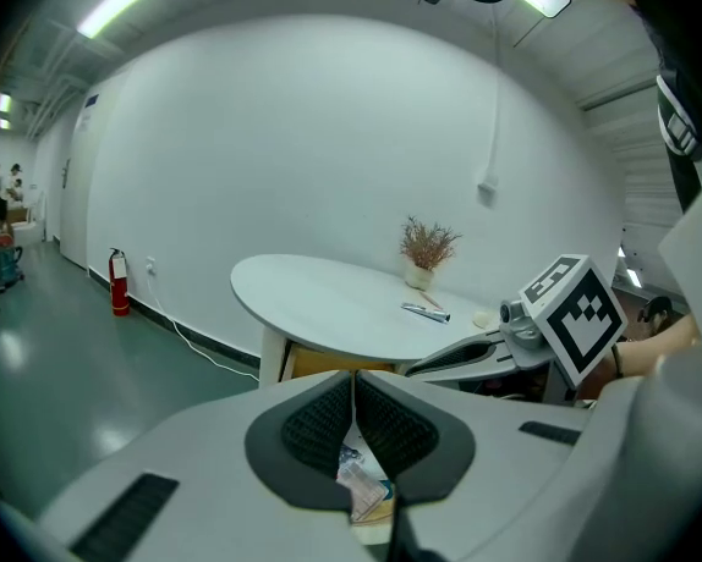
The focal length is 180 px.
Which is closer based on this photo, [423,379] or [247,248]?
[423,379]

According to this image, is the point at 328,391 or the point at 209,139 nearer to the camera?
the point at 328,391

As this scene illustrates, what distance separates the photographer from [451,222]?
0.785 metres

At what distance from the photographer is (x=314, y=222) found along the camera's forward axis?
0.798m

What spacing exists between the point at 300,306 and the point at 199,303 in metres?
1.023

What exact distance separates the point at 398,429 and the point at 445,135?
3.500 ft

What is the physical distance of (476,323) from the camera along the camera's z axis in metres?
0.446

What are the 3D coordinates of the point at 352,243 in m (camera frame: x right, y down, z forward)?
(0.008, -0.168, 0.818)

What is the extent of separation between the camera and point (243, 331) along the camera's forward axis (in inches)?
37.22

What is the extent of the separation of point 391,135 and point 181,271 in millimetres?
1340

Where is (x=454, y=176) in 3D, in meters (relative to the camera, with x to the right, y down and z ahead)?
(0.485, -0.492, 0.731)

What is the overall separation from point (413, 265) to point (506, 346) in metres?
0.569

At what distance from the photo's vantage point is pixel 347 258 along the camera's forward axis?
0.834 meters

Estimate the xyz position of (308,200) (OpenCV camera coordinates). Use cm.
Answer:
(-18.9, -35.7, 77.4)

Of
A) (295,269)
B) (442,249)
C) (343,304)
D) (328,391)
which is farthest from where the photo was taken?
(442,249)

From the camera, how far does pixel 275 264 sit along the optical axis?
47.6 centimetres

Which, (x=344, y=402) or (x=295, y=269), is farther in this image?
(x=295, y=269)

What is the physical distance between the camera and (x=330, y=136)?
2.294 ft

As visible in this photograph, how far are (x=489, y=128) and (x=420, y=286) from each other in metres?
0.933

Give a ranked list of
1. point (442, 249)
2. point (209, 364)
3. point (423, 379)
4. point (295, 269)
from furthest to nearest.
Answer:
point (209, 364)
point (442, 249)
point (295, 269)
point (423, 379)

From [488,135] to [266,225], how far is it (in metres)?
1.218

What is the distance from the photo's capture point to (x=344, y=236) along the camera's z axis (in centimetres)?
81.1

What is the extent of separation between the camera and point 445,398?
6.7 cm
